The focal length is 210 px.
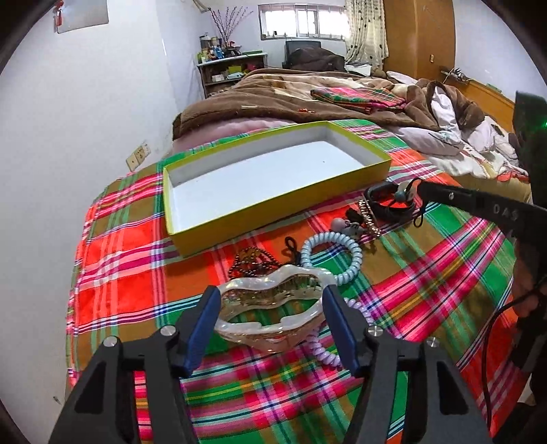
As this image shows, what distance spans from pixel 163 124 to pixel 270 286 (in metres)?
1.589

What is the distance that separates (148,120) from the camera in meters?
1.051

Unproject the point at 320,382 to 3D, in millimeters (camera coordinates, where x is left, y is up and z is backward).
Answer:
(-34, -101, -115)

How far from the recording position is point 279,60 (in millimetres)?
1855

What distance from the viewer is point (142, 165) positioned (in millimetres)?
1058

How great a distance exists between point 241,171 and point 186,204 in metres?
0.088

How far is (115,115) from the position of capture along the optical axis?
2.450 feet

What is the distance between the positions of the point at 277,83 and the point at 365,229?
2.820 feet

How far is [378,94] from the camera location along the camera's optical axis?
28.54 inches

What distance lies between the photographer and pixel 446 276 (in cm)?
15.1

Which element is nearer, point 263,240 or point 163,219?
point 263,240

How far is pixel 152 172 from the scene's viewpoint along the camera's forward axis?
315 mm

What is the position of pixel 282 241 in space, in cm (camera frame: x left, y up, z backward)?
(-1.2, -0.6, -19.8)

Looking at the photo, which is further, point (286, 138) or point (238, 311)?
point (286, 138)

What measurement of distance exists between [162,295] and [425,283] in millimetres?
240

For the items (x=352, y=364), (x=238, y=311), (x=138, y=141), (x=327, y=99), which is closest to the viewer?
(x=352, y=364)

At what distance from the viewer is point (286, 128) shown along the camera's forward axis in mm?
303

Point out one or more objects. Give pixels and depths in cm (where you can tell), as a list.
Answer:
- dark bead chain (250, 263)
- yellow-green box (274, 219): 20.9 cm
- lilac coil (325, 355): 12.3 cm
- blue coil tie (342, 253)
- gold jewelled clip (369, 219): 19.1 cm
